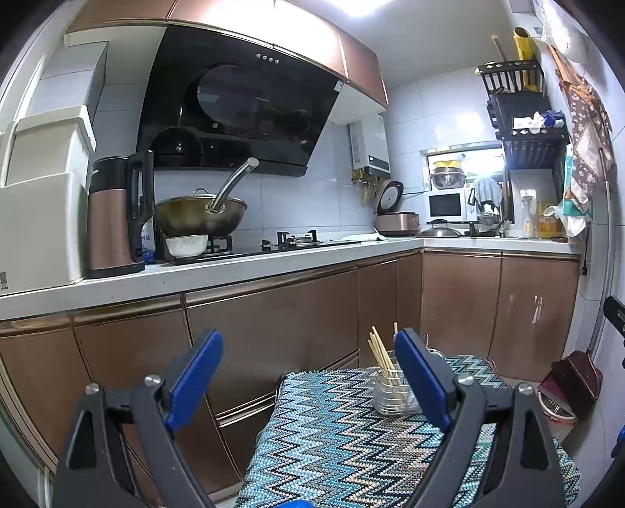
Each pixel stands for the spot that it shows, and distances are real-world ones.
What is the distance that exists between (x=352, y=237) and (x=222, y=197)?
0.76 meters

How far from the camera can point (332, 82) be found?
93.3 cm

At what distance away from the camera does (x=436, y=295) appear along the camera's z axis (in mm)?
1164

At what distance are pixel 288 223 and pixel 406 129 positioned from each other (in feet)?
4.36

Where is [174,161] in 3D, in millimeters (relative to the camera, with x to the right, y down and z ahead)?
(-558, -419, 813)

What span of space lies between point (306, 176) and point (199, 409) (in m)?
1.30

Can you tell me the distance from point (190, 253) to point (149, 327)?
0.678 ft

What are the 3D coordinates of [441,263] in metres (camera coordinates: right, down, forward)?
(0.696, -0.002, 1.126)

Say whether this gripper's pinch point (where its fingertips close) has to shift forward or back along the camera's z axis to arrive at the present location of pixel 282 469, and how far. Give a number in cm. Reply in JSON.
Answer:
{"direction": "forward", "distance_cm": 17.5}

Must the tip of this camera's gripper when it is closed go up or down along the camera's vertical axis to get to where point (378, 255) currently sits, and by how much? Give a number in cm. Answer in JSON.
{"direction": "up", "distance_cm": 6.5}

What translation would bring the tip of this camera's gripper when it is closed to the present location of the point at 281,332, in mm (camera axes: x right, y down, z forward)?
(-73, 146, 482)

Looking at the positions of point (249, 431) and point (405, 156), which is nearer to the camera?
point (249, 431)

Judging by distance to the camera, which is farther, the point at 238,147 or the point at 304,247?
the point at 238,147

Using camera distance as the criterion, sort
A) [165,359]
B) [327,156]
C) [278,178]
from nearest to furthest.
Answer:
[165,359] < [278,178] < [327,156]

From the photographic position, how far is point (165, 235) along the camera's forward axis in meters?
0.66

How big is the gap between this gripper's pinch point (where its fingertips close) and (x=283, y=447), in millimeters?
398

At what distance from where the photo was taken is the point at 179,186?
908 mm

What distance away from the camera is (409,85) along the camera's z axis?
1516 millimetres

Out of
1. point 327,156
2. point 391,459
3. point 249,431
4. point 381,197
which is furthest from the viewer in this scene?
point 381,197

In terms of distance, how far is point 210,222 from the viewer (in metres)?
0.65

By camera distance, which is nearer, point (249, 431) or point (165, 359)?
point (165, 359)

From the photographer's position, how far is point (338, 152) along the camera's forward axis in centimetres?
154.8

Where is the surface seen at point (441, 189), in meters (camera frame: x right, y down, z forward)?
(0.988, -0.550, 1.534)

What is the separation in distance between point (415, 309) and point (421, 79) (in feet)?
6.14

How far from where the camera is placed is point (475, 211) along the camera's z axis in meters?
1.33

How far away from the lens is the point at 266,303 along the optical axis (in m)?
0.58

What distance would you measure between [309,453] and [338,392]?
207 millimetres
